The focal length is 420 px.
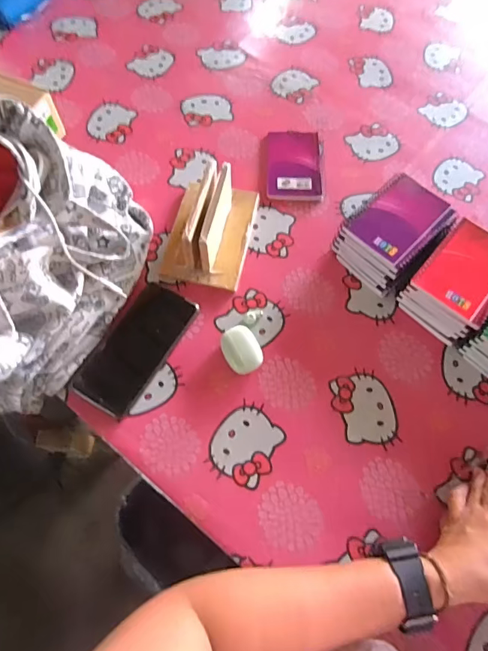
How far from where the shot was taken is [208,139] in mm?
661

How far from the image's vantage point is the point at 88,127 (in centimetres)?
66.3

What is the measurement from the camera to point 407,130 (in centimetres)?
67.8

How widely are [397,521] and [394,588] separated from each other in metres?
0.13

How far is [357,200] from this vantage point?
615 millimetres

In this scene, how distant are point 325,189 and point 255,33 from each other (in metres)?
0.38

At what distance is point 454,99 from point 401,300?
421 millimetres

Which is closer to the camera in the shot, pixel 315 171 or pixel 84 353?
pixel 84 353

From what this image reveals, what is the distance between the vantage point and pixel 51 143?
1.538 ft

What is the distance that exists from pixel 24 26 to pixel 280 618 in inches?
38.48

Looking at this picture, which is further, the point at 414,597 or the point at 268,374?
the point at 268,374

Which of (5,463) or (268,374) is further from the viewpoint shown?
(5,463)

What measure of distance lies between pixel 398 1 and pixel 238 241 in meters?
0.66

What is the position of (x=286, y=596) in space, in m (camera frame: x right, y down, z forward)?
(0.032, 0.197, 0.307)

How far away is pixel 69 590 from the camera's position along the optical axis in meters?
1.20

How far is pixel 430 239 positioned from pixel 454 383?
0.593ft

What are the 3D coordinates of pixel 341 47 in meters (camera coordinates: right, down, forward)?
(0.180, -0.506, 0.763)

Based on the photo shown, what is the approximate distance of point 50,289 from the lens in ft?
1.49

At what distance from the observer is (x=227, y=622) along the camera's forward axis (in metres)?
0.29

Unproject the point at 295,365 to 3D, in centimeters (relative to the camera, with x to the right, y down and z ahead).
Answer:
(6.4, 5.0, 51.4)

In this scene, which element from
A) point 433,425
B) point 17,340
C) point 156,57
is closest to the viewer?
point 17,340

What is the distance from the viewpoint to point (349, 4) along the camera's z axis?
2.670ft

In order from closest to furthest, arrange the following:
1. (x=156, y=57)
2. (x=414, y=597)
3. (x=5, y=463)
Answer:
(x=414, y=597), (x=156, y=57), (x=5, y=463)
